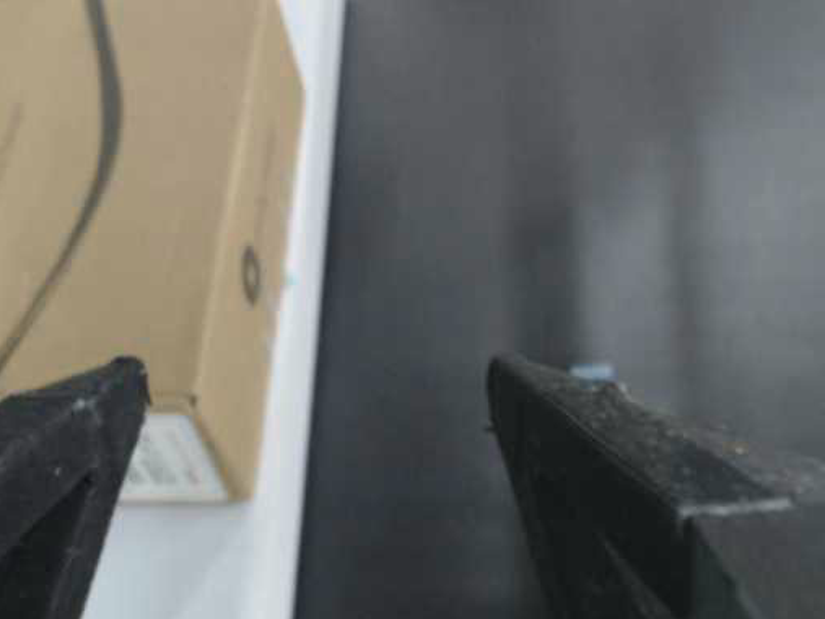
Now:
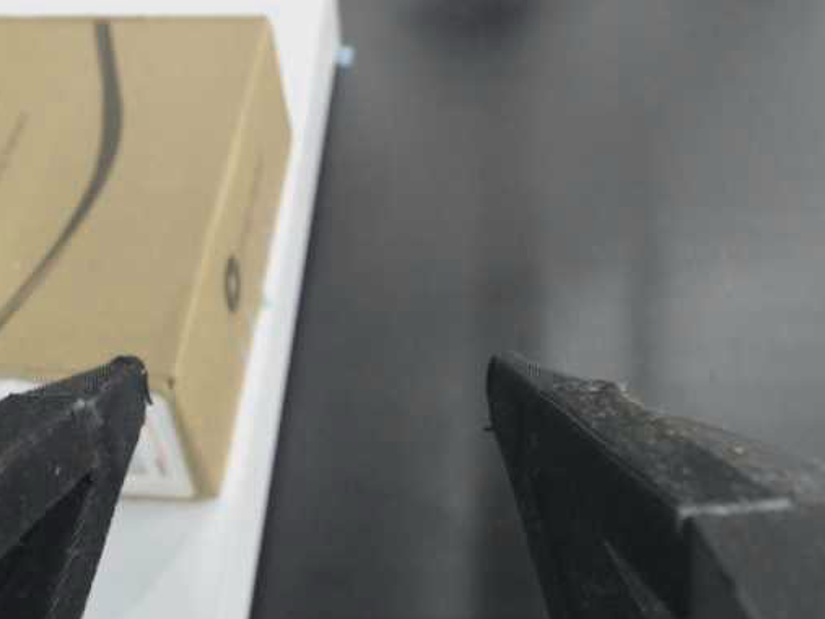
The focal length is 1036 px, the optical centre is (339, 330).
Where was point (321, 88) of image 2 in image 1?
[331, 29]
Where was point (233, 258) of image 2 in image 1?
[249, 246]
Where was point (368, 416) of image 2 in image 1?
[403, 385]
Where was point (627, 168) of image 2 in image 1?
[661, 95]
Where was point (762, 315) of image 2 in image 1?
[811, 250]
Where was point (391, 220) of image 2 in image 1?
[414, 170]
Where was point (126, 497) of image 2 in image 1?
[159, 502]
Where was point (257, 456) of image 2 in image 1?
[291, 442]
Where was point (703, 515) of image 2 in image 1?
on the gripper
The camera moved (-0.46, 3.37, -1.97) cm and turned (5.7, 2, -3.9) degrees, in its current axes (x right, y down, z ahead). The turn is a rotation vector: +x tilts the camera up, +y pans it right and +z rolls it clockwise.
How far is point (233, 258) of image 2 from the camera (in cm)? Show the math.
Match in image 1: (249, 246)
Lens distortion: small
With the camera's turn undone = (249, 246) rotated by (-5.7, -2, 3.9) degrees = (215, 342)
Parallax in y = 342 − 258 = 84 px
Pixels from centre = 342 − 330 = 12 px
Depth = (focal length × move down − pixels from centre × move ahead) / parallax = (1036 × 3.37 − 12 × (-1.97)) / 84 = (3491.32 − (-23.64)) / 84 = 3514.96 / 84 = 41.8 cm
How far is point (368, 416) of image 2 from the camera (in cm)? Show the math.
Match in image 1: (403, 385)
Lens distortion: small
With the camera's turn undone = (403, 385) rotated by (-5.7, -2, 3.9) degrees = (360, 492)
Parallax in y = 492 − 416 = 76 px
Pixels from centre = 492 − 330 = 162 px
Depth = (focal length × move down − pixels from centre × move ahead) / parallax = (1036 × 3.37 − 162 × (-1.97)) / 76 = (3491.32 − (-319.14)) / 76 = 3810.46 / 76 = 50.1 cm
